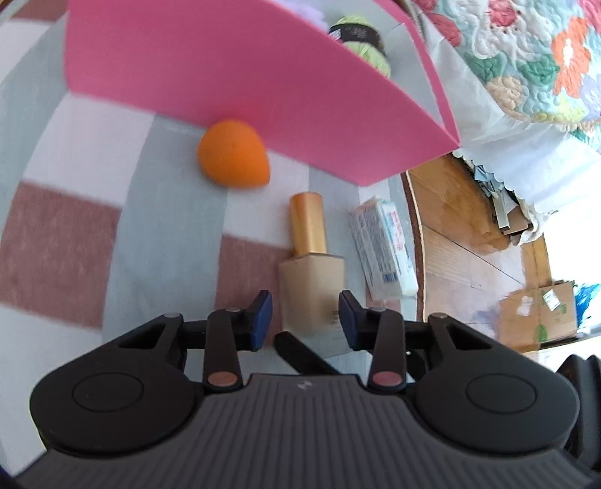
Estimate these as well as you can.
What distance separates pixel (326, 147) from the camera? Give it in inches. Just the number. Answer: 8.3
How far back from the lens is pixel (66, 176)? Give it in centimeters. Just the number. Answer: 11.4
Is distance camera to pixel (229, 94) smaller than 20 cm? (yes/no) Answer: yes
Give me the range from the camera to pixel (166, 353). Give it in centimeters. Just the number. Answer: 6.9
